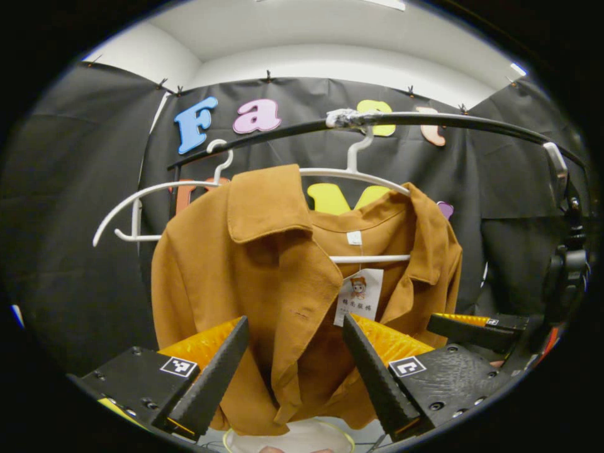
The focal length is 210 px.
the point at x=432, y=280 range from camera: 16.8 cm
farther from camera (the point at x=220, y=111 vs the point at x=248, y=312): The point at x=220, y=111
the point at x=201, y=367 camera range: 6.3 cm
depth at the point at x=468, y=173: 62.6 cm
the point at x=398, y=170 z distance from camera: 70.4 cm
the point at x=210, y=96 z-depth: 81.0 cm
